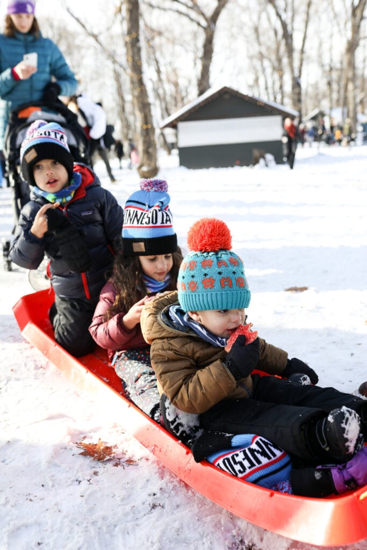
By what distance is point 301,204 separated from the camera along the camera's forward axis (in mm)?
7984

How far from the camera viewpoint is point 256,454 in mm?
1738

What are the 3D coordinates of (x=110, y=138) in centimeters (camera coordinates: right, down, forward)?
(-117, -219, 824)

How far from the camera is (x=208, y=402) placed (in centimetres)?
182

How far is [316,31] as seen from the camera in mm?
38562

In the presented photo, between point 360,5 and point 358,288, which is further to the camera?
point 360,5

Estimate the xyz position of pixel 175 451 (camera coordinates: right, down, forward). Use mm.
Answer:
(-28, 649, 1888)

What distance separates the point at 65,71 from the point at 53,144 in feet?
5.65

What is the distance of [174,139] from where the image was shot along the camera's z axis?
137 ft

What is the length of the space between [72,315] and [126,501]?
4.51 ft

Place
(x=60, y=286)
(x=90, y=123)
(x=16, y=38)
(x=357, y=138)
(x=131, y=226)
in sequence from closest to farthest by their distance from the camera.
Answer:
(x=131, y=226) → (x=60, y=286) → (x=16, y=38) → (x=90, y=123) → (x=357, y=138)

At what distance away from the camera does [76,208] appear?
123 inches

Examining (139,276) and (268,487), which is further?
(139,276)

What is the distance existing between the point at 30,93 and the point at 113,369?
247 cm

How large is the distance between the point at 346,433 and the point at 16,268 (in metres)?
4.28

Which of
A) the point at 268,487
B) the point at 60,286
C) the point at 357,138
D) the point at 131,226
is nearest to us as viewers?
the point at 268,487

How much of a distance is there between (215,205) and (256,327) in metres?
5.06

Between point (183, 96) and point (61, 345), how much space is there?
35456 millimetres

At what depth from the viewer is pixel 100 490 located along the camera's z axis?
194 centimetres

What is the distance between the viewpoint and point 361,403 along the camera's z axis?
1837 millimetres

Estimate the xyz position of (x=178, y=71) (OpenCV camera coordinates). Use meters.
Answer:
(-0.32, -13.66, 34.47)

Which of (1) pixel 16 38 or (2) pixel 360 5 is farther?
(2) pixel 360 5

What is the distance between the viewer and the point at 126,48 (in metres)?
10.4
